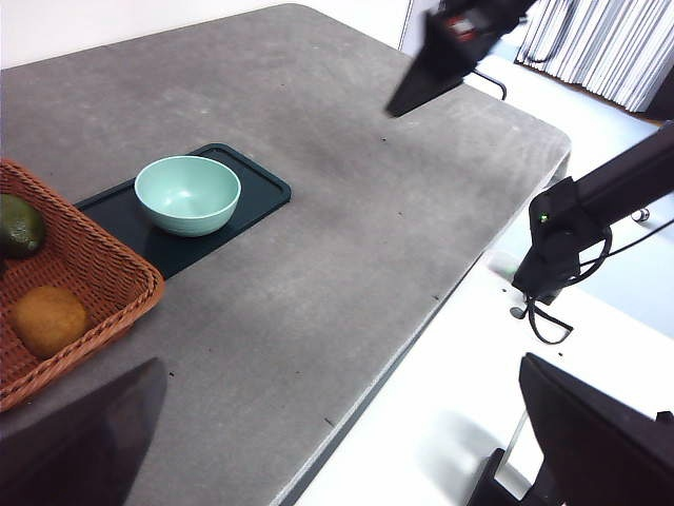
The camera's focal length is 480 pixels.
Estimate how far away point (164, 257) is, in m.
0.566
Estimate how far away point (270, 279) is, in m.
0.574
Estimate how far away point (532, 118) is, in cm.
104.0
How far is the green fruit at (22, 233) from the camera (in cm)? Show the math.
Physical span ≈ 6.1 cm
Opposite edges: (22, 199), (22, 257)
Span in the image = 257 − 199 = 58 px
Distance from the camera = focal length × physical span ÷ span in the image = 480 × 6.1 ÷ 58 = 50.5 cm
